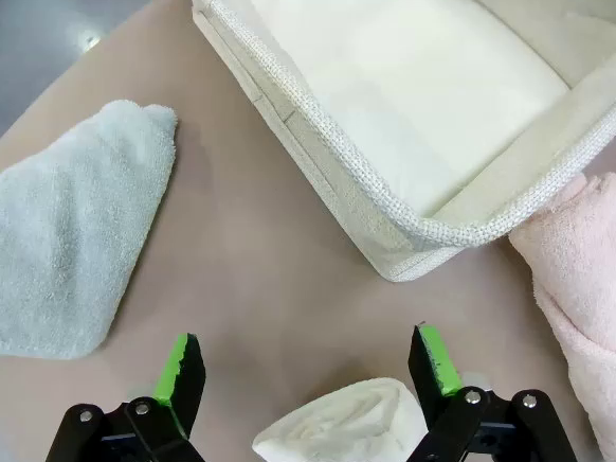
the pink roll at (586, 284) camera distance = 159 millimeters
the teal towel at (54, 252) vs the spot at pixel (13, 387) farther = the spot at pixel (13, 387)
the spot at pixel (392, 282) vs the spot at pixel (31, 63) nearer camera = the spot at pixel (392, 282)
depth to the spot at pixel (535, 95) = 238 millimeters
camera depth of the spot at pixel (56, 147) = 202 millimeters
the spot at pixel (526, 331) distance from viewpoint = 225 millimeters
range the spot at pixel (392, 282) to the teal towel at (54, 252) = 206 millimeters
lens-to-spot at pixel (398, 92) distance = 248 millimeters
